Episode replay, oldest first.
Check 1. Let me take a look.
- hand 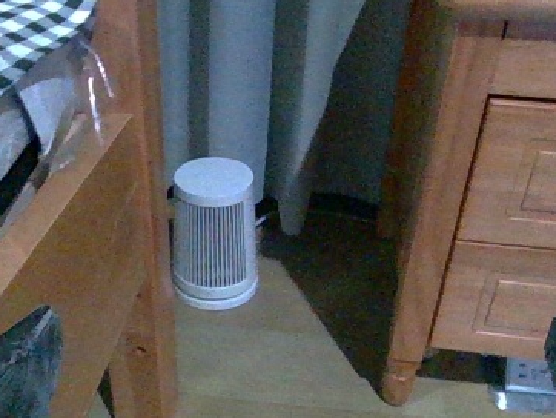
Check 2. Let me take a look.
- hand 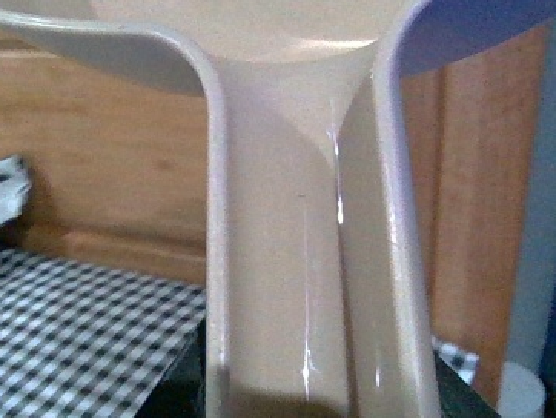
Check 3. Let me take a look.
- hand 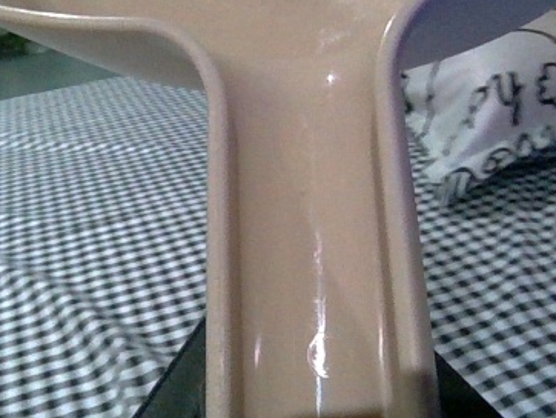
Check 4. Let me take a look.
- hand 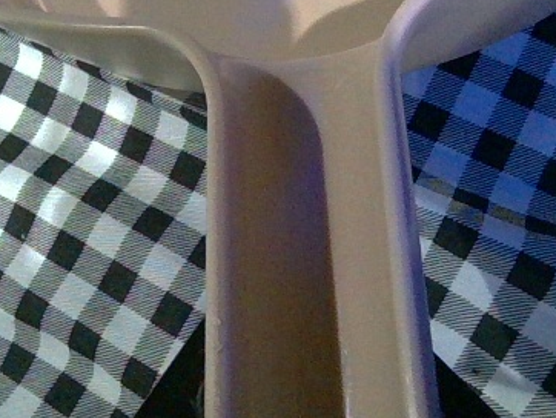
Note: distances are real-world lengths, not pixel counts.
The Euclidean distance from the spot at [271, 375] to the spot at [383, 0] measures 0.112 m.
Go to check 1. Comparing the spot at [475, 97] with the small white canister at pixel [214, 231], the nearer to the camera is the spot at [475, 97].
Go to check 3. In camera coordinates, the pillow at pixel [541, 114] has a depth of 0.772 m.
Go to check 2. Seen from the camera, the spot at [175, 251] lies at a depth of 0.688 m.
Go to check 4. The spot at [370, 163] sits 0.087 m from the camera.
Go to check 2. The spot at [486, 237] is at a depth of 0.494 m.
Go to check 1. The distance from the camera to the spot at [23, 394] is 0.088 m.
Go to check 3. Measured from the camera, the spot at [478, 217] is 0.778 m away.
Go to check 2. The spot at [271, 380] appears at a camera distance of 0.085 m.
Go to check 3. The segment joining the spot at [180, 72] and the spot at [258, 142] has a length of 0.023 m.
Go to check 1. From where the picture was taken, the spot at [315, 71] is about 0.875 m away.
